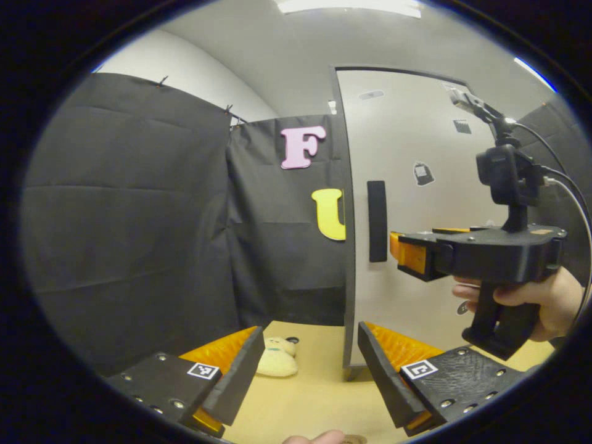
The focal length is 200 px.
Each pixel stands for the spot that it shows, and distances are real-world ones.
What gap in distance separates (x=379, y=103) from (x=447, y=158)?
19.1 cm

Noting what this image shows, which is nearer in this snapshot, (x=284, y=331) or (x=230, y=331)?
(x=284, y=331)

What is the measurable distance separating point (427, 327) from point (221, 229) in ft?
3.387

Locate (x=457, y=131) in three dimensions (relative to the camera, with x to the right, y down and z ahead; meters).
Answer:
(0.343, -0.228, 0.275)

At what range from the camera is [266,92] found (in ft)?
7.170

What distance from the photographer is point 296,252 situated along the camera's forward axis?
3.354 feet

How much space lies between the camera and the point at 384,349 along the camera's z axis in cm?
9.1

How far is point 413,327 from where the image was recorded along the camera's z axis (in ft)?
1.001

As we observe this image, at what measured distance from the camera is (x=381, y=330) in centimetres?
11.6

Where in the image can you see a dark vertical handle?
(377, 221)

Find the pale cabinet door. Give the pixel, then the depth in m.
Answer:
(411, 203), 0.308 m

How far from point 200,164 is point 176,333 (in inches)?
38.62

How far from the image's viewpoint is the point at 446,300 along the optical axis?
11.37 inches

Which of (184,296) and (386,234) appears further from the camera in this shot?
(184,296)

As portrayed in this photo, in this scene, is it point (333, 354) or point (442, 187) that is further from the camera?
point (333, 354)

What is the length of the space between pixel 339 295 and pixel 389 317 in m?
0.684

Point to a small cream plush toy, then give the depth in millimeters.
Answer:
(279, 357), 452 millimeters

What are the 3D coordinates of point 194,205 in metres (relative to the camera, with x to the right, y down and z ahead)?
(-0.510, -0.094, 0.896)

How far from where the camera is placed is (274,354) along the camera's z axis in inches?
18.04

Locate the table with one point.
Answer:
(312, 401)

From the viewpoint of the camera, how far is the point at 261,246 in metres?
1.056
